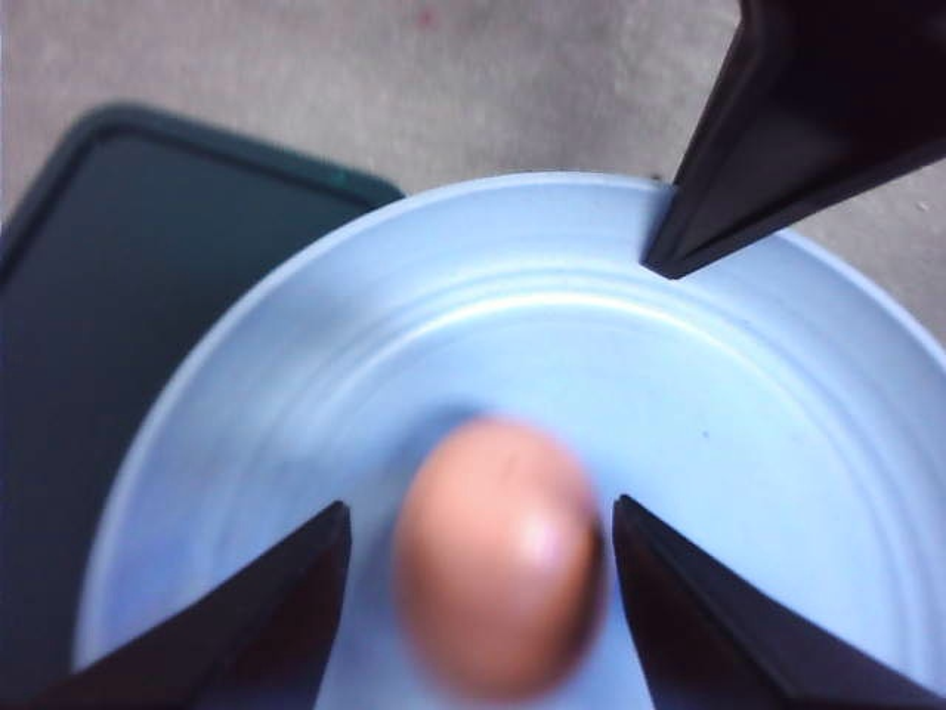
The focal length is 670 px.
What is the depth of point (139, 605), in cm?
12.6
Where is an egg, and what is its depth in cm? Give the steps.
Location: (495, 555)
Endpoints: (393, 560), (602, 560)
Span in the image = 602 - 393 = 209 px
Physical span ~ 3.8 cm
Distance = focal length * physical span / span in the image = 670 * 3.8 / 209 = 12.2 cm
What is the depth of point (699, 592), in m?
0.089
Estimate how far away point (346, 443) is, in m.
0.159
